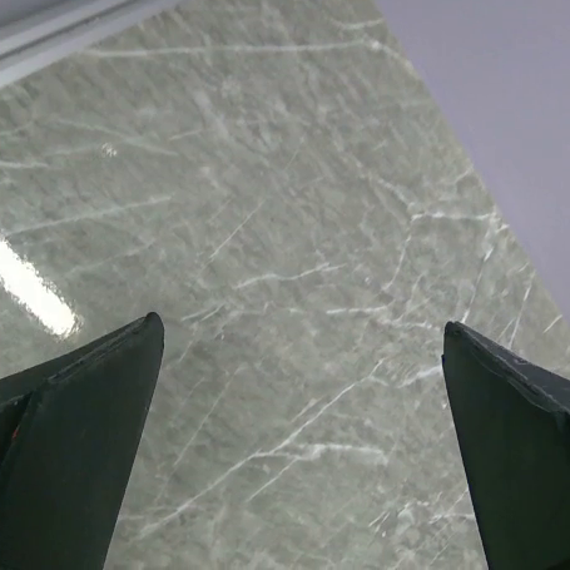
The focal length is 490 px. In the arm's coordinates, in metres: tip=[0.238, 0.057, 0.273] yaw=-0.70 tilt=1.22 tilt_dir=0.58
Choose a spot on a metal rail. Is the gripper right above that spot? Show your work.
Metal rail: at (59, 25)
Where the gripper would land: (89, 361)
Error right in the image ≈ -0.052 m
Error up in the image ≈ 0.257 m
Image right, in the arm's axes = (cos(yaw), sin(yaw)) = (cos(-0.70), sin(-0.70)) = (0.765, -0.644)
Image up, in the arm's axes = (-sin(yaw), cos(yaw)) = (0.644, 0.765)
Move = error right × image right + error up × image up = -0.052 × (0.765, -0.644) + 0.257 × (0.644, 0.765) = (0.126, 0.230) m
Target = tip + move = (0.238, 0.057) + (0.126, 0.230) = (0.364, 0.287) m
Distance to move = √(0.126² + 0.230²) = 0.262 m
Lined up (within 0.02 m)? 0.262 ≥ 0.02, so no
